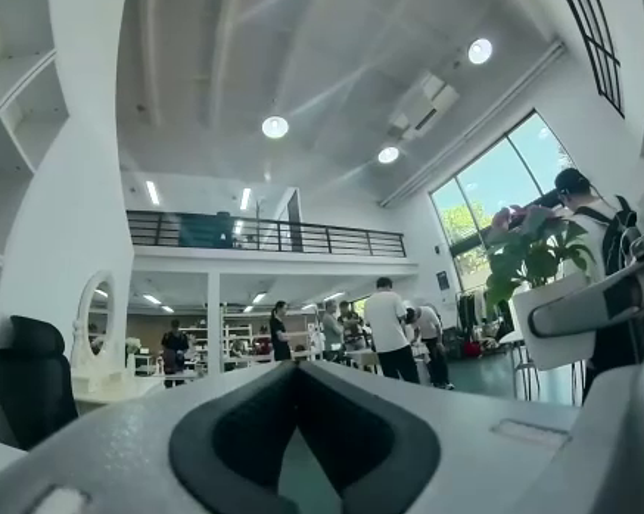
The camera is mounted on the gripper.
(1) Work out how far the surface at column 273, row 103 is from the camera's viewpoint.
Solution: It's about 3.86 meters away.
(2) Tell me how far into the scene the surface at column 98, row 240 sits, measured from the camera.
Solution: Depth: 1.12 meters.
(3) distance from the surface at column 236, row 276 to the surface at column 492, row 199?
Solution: The distance is about 5.77 meters.
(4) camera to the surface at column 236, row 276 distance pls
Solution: Depth: 4.02 meters.
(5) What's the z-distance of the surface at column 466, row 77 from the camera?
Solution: The surface at column 466, row 77 sits about 3.49 meters away.
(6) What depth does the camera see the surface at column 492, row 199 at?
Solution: I'd say 4.43 meters.
